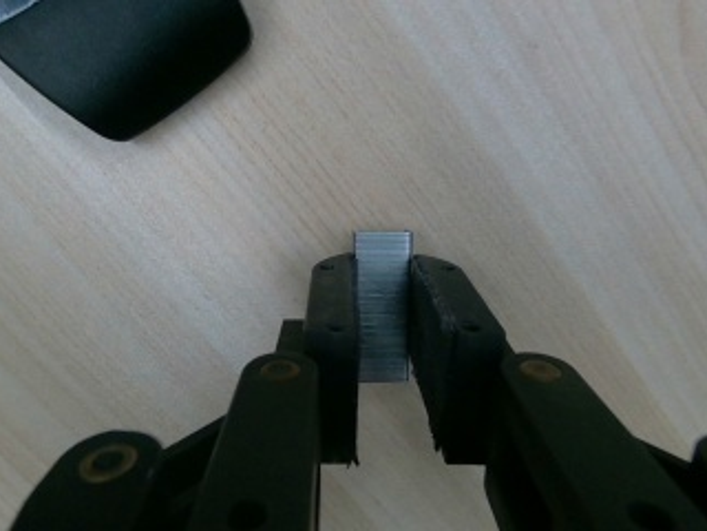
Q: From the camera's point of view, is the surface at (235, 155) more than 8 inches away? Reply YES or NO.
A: NO
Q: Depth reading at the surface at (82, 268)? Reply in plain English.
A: 4.4 inches.
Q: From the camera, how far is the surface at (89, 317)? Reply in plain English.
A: It's about 4.5 inches away.
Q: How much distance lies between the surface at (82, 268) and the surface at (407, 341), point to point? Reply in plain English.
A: About 3.1 inches.
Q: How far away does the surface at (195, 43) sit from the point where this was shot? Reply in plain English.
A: 3.8 inches from the camera.
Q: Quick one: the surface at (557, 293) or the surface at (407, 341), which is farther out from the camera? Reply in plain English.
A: The surface at (557, 293) is further.
